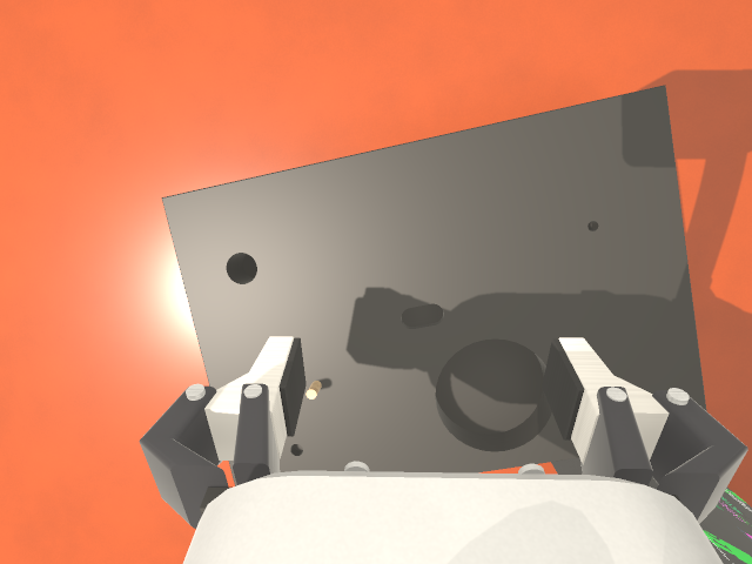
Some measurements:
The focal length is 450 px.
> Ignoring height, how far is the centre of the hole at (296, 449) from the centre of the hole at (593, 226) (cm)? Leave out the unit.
15.8
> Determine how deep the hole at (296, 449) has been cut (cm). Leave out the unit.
0.5
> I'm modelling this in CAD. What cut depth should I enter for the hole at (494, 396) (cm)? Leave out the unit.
1.7
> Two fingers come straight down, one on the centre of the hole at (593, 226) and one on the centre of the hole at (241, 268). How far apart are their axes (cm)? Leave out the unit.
14.6
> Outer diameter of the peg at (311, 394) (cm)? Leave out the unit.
0.4
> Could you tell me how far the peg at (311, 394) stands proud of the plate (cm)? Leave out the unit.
1.1
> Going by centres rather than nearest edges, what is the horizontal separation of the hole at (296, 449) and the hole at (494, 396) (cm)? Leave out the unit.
9.1
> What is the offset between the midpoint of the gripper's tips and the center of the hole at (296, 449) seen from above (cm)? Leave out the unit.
7.9
